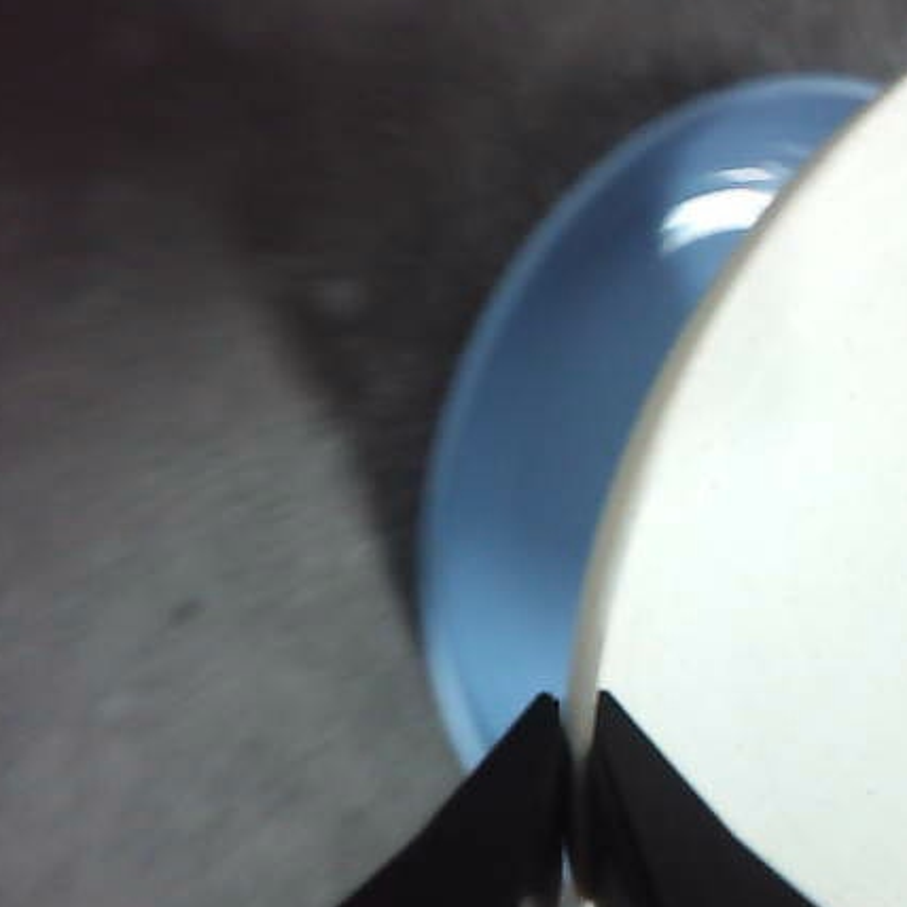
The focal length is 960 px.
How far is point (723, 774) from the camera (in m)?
0.137
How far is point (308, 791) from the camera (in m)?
0.215
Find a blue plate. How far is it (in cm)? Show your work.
Location: (562, 424)
Opposite edges: (430, 681), (740, 85)
Span in pixels = sqrt((740 - 430)^2 + (681 - 85)^2) = 672 px
Real span: about 15.0 cm
Distance = focal length * real span / span in pixels = 960 * 15.0 / 672 = 21.4 cm
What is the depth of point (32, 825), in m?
0.189
